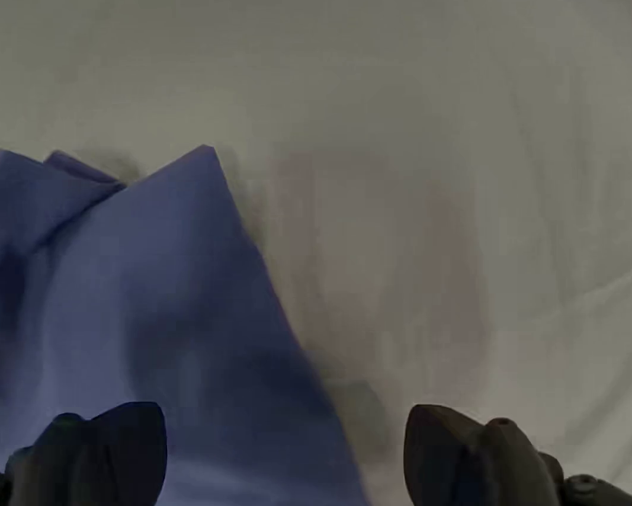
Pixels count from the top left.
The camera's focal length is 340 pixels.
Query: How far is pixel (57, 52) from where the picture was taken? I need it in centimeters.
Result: 17.5 cm
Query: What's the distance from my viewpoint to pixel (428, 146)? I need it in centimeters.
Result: 14.6 cm
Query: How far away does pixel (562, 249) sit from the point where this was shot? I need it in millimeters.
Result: 132 mm
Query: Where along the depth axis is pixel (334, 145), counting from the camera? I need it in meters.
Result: 0.144 m
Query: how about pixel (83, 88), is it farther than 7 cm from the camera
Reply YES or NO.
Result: YES
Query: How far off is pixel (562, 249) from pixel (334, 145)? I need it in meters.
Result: 0.117 m
